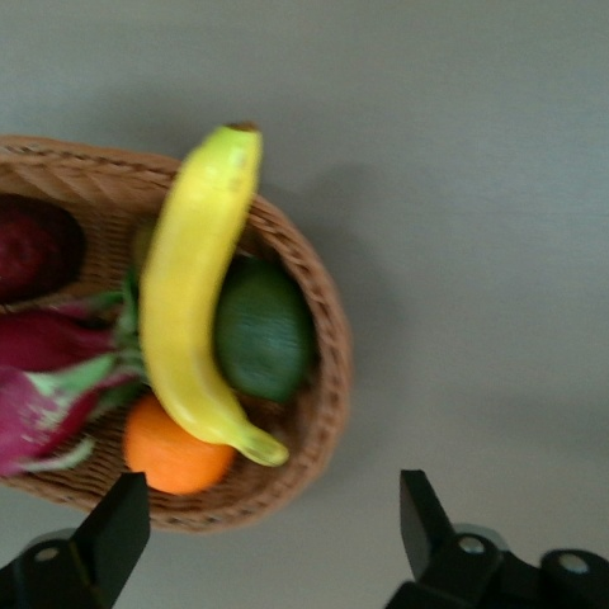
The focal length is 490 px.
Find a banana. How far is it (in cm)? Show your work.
Pixel: (192, 296)
Edge pixels: (193, 150), (218, 444)
Size in the image = sqrt((218 - 193)**2 + (444 - 150)**2) = 295 px
Actual size ~ 17.1 cm
Depth = focal length * actual size / size in the image = 490 * 17.1 / 295 = 28.4 cm
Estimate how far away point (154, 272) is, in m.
0.270
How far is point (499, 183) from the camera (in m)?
0.318
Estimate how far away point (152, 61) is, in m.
0.341
